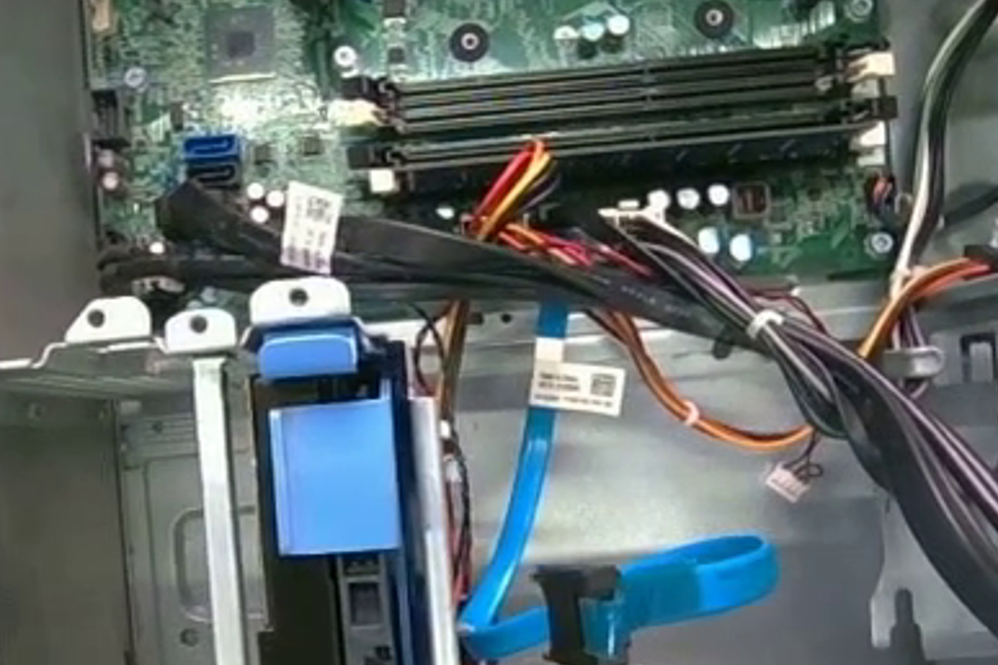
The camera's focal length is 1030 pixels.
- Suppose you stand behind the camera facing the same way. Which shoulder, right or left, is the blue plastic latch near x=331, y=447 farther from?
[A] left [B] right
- B
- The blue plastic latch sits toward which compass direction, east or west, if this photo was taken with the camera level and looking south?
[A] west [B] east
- B
